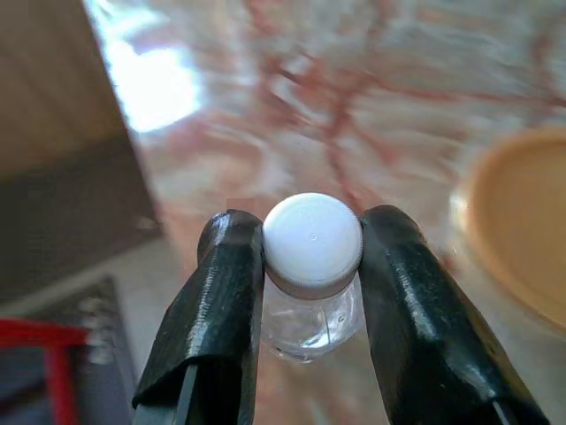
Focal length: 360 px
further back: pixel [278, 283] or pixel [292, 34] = pixel [292, 34]
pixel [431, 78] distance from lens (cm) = 31.4
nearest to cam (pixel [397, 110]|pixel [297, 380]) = pixel [297, 380]
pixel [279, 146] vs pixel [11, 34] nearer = pixel [279, 146]
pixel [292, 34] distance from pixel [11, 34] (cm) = 88.4
